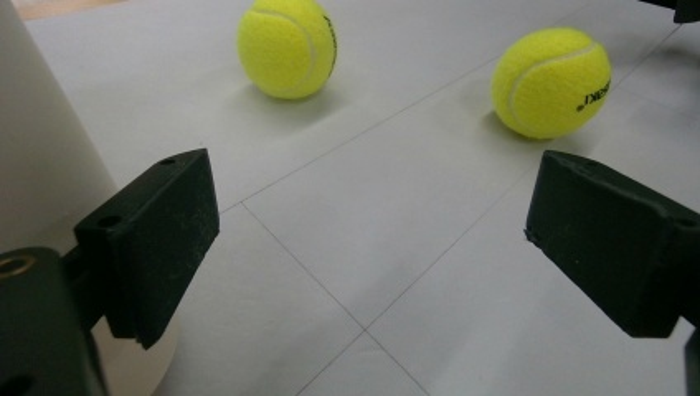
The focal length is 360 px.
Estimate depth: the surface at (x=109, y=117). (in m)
0.223 m.
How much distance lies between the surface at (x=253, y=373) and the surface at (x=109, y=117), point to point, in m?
0.187 m.
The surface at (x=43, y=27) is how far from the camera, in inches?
11.6 in.
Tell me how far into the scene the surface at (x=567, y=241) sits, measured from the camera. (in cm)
8.3 cm.
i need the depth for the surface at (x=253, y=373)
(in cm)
13.0 cm.
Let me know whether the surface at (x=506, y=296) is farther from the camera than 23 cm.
No.
